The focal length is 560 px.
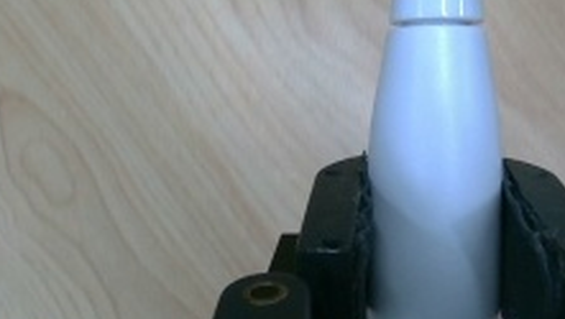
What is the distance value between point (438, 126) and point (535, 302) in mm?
30

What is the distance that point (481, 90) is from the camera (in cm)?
8.5

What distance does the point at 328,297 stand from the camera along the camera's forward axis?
0.244ft

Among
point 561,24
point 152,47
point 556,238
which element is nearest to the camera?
point 556,238

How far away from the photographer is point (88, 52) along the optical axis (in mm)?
202

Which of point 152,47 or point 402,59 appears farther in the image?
point 152,47

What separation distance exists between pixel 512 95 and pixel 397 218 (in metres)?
0.10

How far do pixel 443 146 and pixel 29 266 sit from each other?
5.95 inches

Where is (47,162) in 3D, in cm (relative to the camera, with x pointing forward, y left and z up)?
(19.6, 7.4, -0.1)

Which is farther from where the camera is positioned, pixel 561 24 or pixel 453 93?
pixel 561 24

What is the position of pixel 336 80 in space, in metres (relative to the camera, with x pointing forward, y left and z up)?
(0.184, -0.018, 0.026)

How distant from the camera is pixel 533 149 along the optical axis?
0.546 ft

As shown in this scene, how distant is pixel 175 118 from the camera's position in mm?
191

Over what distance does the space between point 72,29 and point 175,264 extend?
3.50 inches

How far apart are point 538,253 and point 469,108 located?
0.083ft

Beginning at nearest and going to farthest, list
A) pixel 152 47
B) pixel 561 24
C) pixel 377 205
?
pixel 377 205, pixel 561 24, pixel 152 47

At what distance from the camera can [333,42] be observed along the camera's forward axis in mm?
187

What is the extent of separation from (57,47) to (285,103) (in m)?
0.08

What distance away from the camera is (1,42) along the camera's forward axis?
20.9cm

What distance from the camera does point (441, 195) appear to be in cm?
8.5

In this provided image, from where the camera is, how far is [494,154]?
0.285ft

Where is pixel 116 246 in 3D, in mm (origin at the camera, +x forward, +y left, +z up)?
(185, 51, -27)

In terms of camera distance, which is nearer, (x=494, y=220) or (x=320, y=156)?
(x=494, y=220)
